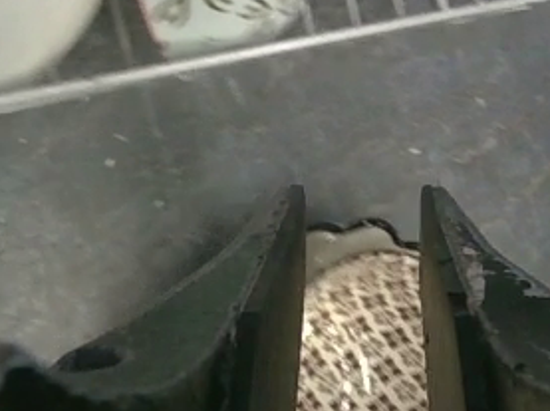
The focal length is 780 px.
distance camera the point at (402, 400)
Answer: 27.7 cm
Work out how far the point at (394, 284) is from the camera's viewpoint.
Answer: 29.0 cm
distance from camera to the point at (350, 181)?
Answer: 37.7 cm
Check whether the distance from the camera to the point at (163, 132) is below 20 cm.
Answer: no
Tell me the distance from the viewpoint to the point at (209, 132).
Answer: 33.8 cm
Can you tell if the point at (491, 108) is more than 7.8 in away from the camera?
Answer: yes
